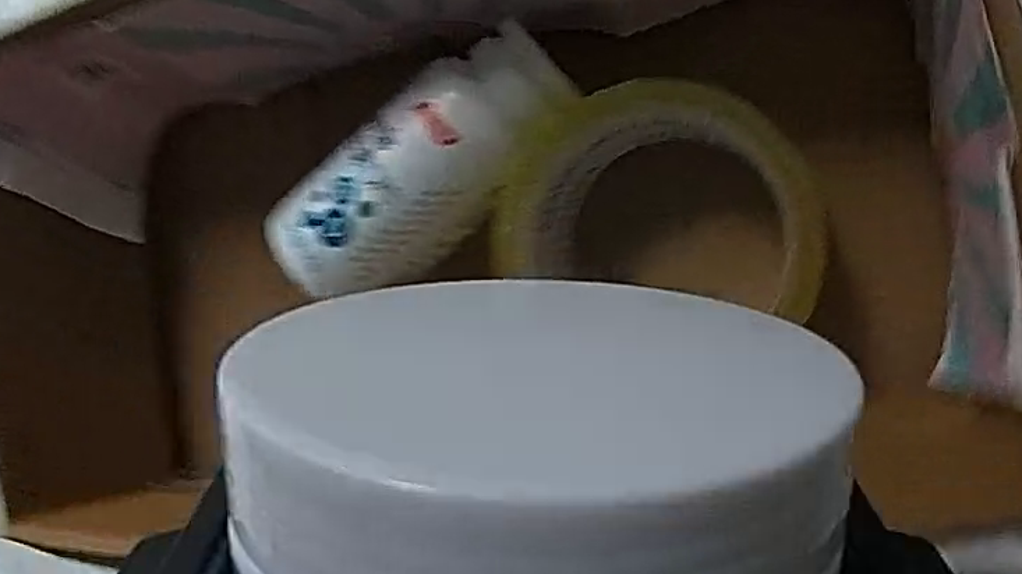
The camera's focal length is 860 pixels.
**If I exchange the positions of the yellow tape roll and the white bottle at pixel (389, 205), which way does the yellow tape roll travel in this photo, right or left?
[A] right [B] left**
[B] left

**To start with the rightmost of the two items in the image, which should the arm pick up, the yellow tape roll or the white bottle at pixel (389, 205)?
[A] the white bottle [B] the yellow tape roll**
[B] the yellow tape roll

